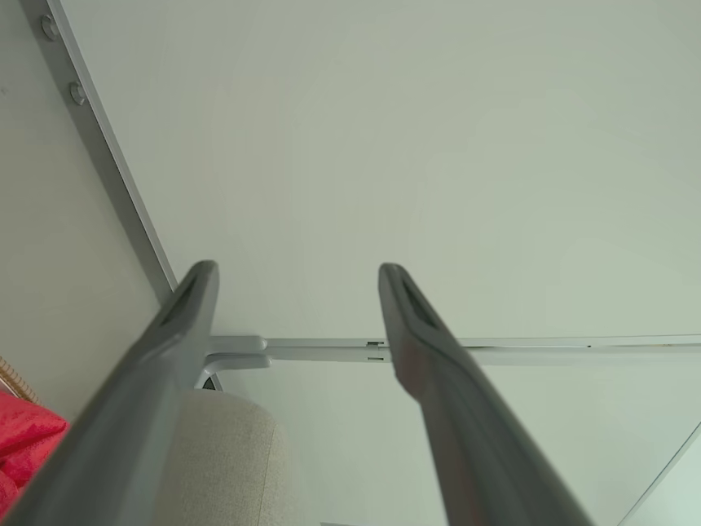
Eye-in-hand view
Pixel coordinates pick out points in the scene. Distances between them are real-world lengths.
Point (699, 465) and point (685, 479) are 6.8cm apart.
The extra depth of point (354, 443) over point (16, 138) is 61.8cm.
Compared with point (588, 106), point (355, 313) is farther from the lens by 24.1cm.
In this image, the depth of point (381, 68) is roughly 58.0cm.
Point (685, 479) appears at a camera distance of 110.5cm.
